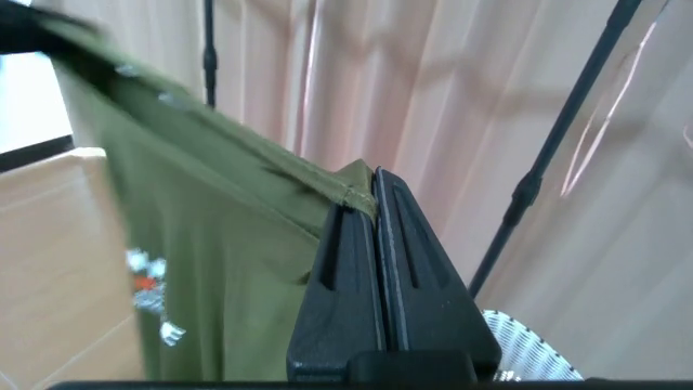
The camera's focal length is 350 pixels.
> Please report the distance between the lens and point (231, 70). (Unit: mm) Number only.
999
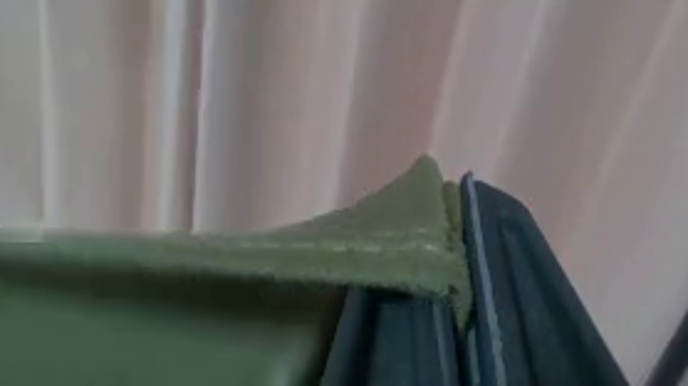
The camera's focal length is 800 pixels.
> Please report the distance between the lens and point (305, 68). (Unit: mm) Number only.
920
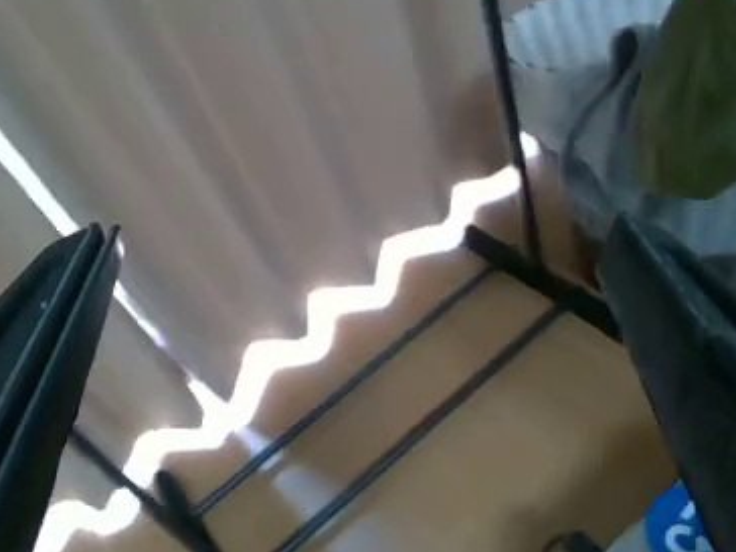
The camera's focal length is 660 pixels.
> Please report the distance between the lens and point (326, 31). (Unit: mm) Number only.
1018
